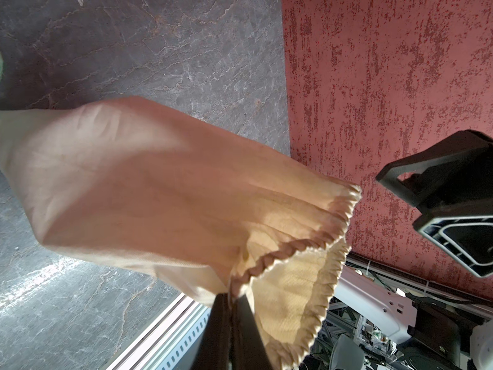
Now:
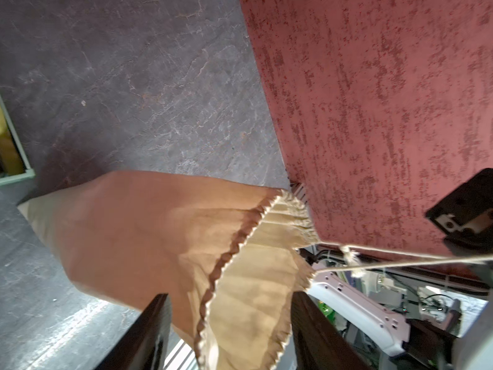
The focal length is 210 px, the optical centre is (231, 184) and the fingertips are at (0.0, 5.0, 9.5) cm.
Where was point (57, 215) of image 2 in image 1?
[28, 142]
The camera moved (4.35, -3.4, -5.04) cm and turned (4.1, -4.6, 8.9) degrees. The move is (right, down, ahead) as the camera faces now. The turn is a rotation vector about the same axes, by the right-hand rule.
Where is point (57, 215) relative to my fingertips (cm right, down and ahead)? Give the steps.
Same point in image 1: (28, 142)
Lens distortion: small, but non-square pixels can throw off triangulation
Depth by eye ~ 23.3 cm
Right of the camera ~ -19.4 cm
Down from the camera ~ 3.2 cm
From the fingertips = (right, down, depth) - fingertips = (-19.4, 3.2, 23.3) - (0.0, 5.0, 9.5) = (-19.4, -1.8, 13.8) cm
Between the fingers? no
